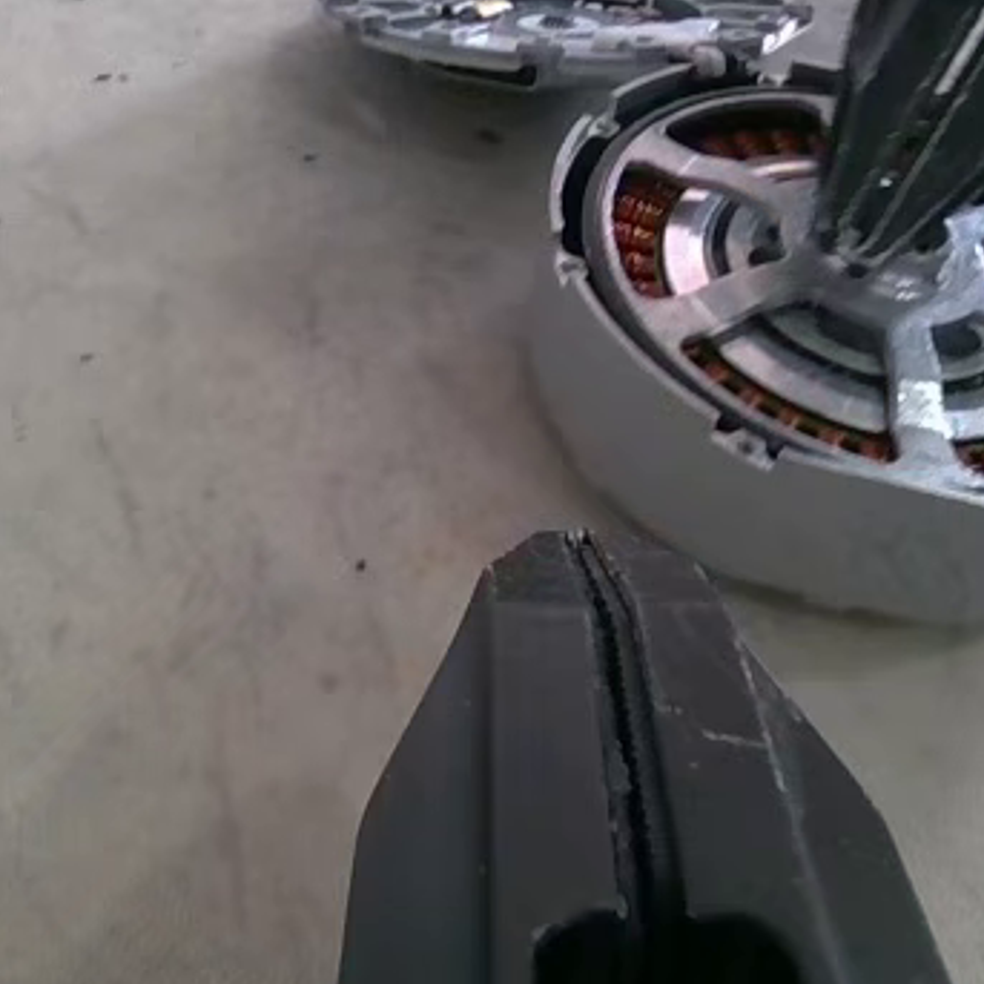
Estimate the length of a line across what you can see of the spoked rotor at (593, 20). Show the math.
Real span ≈ 8.7 cm
Edges: (334, 20), (810, 20)
Span in the image = 810 - 334 = 476 px
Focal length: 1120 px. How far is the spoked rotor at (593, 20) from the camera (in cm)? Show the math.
Distance from the camera = focal length × real span / span in the image = 1120 × 8.7 / 476 = 20.5 cm
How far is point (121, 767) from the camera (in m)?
0.11
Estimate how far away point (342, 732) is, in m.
0.12
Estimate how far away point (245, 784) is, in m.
0.11
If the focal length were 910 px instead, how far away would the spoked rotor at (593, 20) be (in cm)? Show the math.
Distance from the camera = focal length × real span / span in the image = 910 × 8.7 / 476 = 16.6 cm
